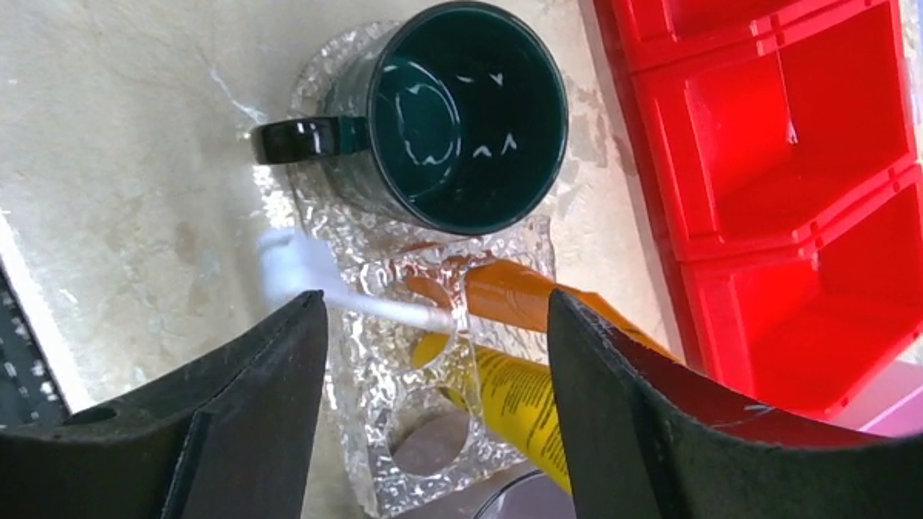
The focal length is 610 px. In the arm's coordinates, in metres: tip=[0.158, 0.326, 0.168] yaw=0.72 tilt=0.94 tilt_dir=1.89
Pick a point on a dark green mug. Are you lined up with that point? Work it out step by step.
Dark green mug: pixel (464, 114)
Where the gripper would land if lowered vertically: (282, 258)
Gap right in the image ≈ 0.084 m
Gap up in the image ≈ 0.070 m
Image right, in the arm's axes = (cos(yaw), sin(yaw)) = (cos(0.72), sin(0.72)) = (0.752, 0.659)
Image up, in the arm's axes = (-sin(yaw), cos(yaw)) = (-0.659, 0.752)
Move = gap right * image right + gap up * image up = 0.084 * (0.752, 0.659) + 0.070 * (-0.659, 0.752) = (0.017, 0.108) m
Target = tip + move = (0.158, 0.326) + (0.017, 0.108) = (0.175, 0.434) m
Length of the move = sqrt(0.017^2 + 0.108^2) = 0.109 m
Lined up (within 0.02 m)? 0.109 >= 0.02, so no
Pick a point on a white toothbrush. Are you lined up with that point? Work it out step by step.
White toothbrush: pixel (361, 302)
Where the gripper would land if lowered vertically: (282, 258)
Gap right in the image ≈ 0.008 m
Gap up in the image ≈ -0.010 m
Image right, in the arm's axes = (cos(yaw), sin(yaw)) = (cos(0.72), sin(0.72)) = (0.752, 0.659)
Image up, in the arm's axes = (-sin(yaw), cos(yaw)) = (-0.659, 0.752)
Move = gap right * image right + gap up * image up = 0.008 * (0.752, 0.659) + (-0.010) * (-0.659, 0.752) = (0.013, -0.002) m
Target = tip + move = (0.158, 0.326) + (0.013, -0.002) = (0.171, 0.324) m
Length of the move = sqrt(0.013^2 + (-0.002)^2) = 0.013 m
Lined up (within 0.02 m)? 0.013 < 0.02, so yes
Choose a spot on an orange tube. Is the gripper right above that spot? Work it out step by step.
Orange tube: pixel (515, 291)
Where the gripper would land if lowered vertically: (282, 258)
Gap right in the image ≈ 0.056 m
Gap up in the image ≈ -0.006 m
Image right, in the arm's axes = (cos(yaw), sin(yaw)) = (cos(0.72), sin(0.72)) = (0.752, 0.659)
Image up, in the arm's axes = (-sin(yaw), cos(yaw)) = (-0.659, 0.752)
Move = gap right * image right + gap up * image up = 0.056 * (0.752, 0.659) + (-0.006) * (-0.659, 0.752) = (0.046, 0.032) m
Target = tip + move = (0.158, 0.326) + (0.046, 0.032) = (0.204, 0.358) m
Length of the move = sqrt(0.046^2 + 0.032^2) = 0.056 m
Lined up (within 0.02 m)? 0.056 >= 0.02, so no
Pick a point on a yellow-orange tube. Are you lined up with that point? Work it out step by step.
Yellow-orange tube: pixel (523, 398)
Where the gripper would land if lowered vertically: (282, 258)
Gap right in the image ≈ 0.071 m
Gap up in the image ≈ -0.051 m
Image right, in the arm's axes = (cos(yaw), sin(yaw)) = (cos(0.72), sin(0.72)) = (0.752, 0.659)
Image up, in the arm's axes = (-sin(yaw), cos(yaw)) = (-0.659, 0.752)
Move = gap right * image right + gap up * image up = 0.071 * (0.752, 0.659) + (-0.051) * (-0.659, 0.752) = (0.087, 0.008) m
Target = tip + move = (0.158, 0.326) + (0.087, 0.008) = (0.245, 0.334) m
Length of the move = sqrt(0.087^2 + 0.008^2) = 0.087 m
Lined up (within 0.02 m)? 0.087 >= 0.02, so no
